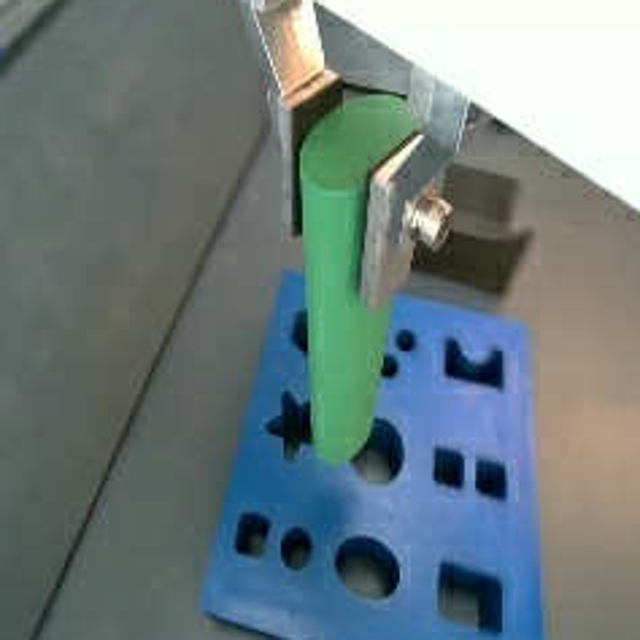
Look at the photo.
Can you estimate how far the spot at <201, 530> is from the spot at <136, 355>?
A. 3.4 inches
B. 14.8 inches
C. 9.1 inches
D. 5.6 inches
D
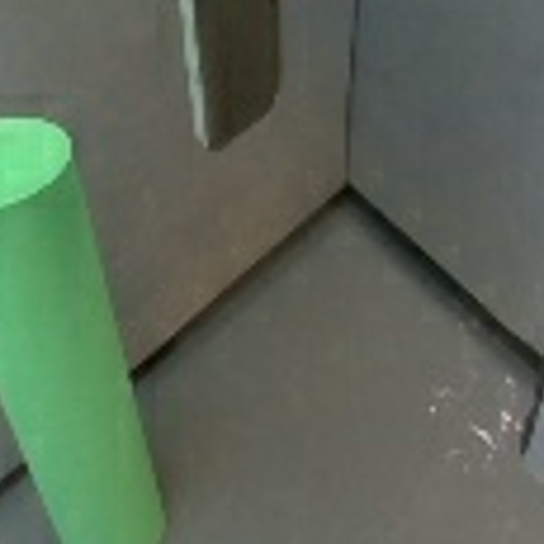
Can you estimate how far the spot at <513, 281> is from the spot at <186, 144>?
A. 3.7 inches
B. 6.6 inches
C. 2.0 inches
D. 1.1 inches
B
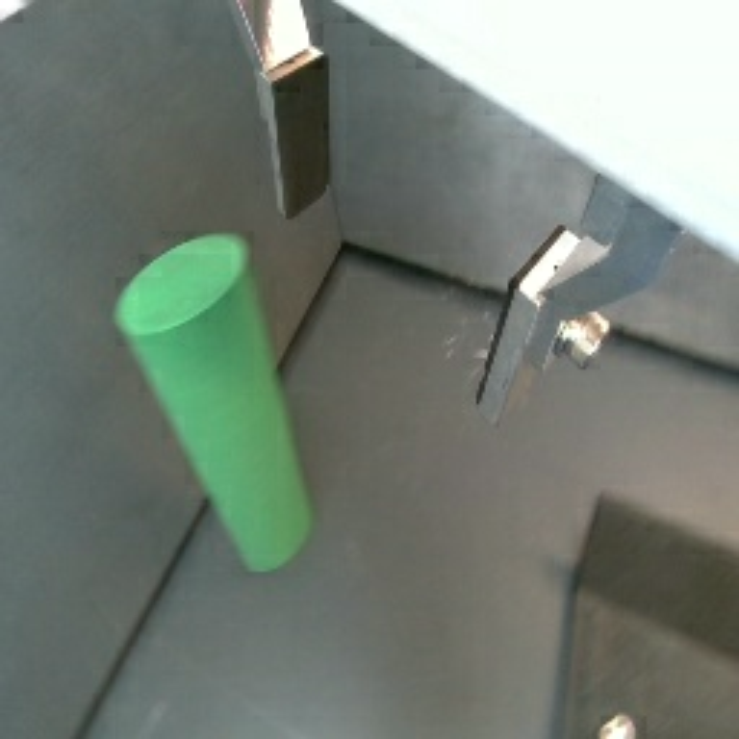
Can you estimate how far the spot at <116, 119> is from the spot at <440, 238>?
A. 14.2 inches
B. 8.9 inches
B
